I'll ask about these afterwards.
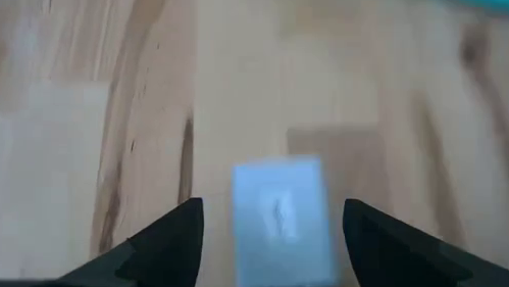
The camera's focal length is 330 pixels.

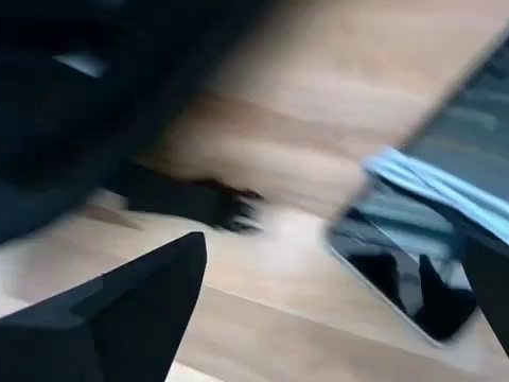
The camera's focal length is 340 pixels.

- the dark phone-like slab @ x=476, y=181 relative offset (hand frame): 7cm right, 0cm up, 7cm forward
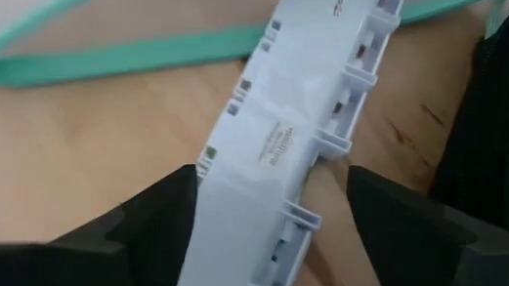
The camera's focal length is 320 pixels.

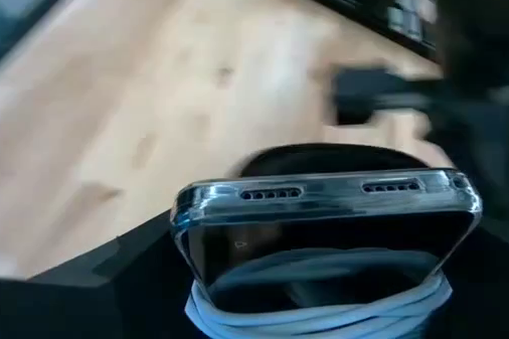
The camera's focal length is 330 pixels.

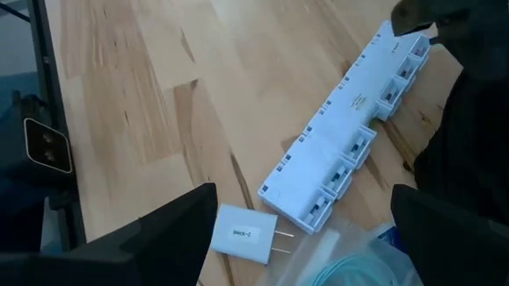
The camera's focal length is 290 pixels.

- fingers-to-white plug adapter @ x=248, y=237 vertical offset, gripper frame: 8cm down
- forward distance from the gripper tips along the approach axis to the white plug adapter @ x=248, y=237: 8cm
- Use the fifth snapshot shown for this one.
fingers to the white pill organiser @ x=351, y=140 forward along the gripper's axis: 13cm
